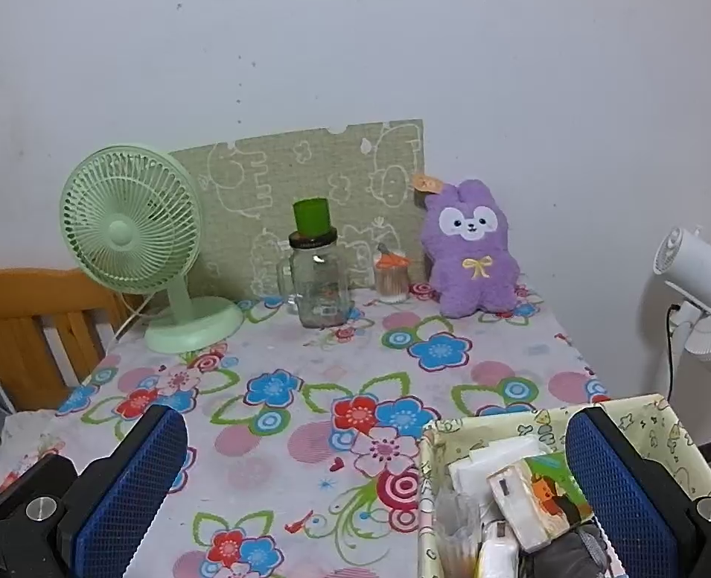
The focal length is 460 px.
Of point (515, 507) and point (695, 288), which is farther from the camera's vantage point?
point (695, 288)

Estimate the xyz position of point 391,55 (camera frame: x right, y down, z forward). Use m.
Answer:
(0.055, -0.375, 0.670)

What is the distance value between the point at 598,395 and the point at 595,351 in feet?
1.557

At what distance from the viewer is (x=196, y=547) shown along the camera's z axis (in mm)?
340

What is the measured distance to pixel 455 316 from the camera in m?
0.670

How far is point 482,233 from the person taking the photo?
0.670m

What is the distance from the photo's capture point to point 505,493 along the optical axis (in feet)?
0.794

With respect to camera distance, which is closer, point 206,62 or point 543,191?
point 206,62

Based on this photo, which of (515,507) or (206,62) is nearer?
(515,507)

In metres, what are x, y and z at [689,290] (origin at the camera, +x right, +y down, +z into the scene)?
(0.569, 0.006, 0.635)

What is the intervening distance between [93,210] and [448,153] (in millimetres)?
556

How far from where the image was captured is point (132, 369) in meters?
0.638

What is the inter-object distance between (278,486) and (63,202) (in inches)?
18.79

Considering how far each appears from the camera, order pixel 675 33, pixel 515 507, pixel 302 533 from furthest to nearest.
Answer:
1. pixel 675 33
2. pixel 302 533
3. pixel 515 507

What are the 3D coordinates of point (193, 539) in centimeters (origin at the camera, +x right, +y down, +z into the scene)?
(-14.6, 22.3, 34.8)

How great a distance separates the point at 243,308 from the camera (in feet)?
2.606

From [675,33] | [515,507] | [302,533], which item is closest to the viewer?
[515,507]

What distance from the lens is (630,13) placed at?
606 millimetres

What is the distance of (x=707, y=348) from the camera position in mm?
616

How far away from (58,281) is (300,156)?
1.828 ft

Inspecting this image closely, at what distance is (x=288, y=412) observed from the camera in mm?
515

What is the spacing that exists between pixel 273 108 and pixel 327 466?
559 millimetres

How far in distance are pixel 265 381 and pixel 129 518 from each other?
508 millimetres
